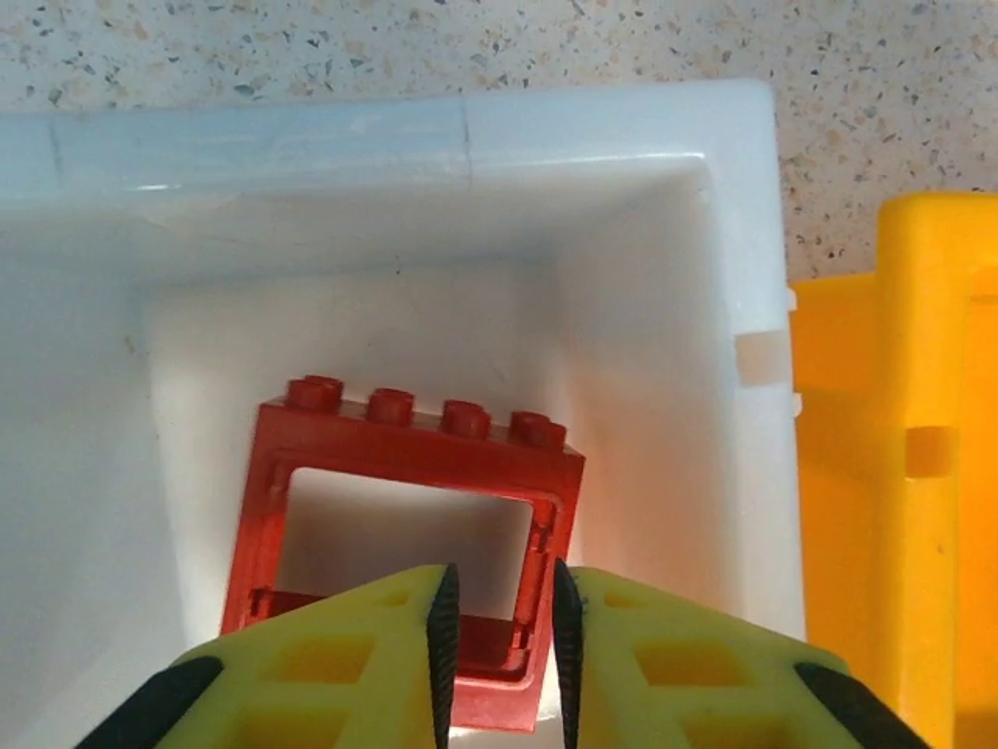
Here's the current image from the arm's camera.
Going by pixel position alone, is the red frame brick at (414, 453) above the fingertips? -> yep
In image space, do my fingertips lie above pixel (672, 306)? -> nope
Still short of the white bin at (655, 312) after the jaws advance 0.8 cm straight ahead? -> yep
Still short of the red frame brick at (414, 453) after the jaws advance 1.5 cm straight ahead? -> yep
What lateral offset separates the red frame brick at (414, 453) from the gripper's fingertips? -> left: 18 mm
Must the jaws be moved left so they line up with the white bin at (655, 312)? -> nope
